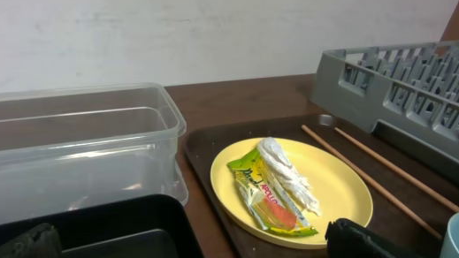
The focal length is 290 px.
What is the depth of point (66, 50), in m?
0.53
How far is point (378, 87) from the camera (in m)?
0.46
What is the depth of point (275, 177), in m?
0.35
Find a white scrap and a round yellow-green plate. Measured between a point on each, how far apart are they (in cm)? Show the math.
White scrap: at (294, 182), depth ≈ 34.3 cm
Round yellow-green plate: at (341, 192), depth ≈ 35.1 cm
Gap in the image plane ≈ 6.4 cm
Depth gap = 35.1 − 34.3 = 0.8 cm
Total distance = √(gap in the image plane² + depth gap²) = √(6.4² + 0.8²) = 6.4 cm
